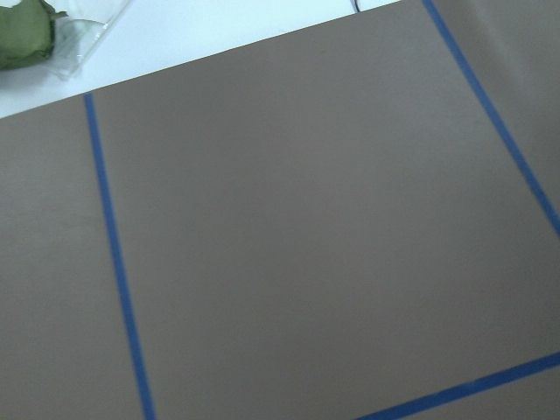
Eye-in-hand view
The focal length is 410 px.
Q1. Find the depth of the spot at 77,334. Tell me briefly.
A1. Estimated at 36.8 cm.

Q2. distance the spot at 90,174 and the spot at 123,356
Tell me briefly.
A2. Around 18.8 cm.

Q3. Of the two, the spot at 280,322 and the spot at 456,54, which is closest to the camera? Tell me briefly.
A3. the spot at 280,322

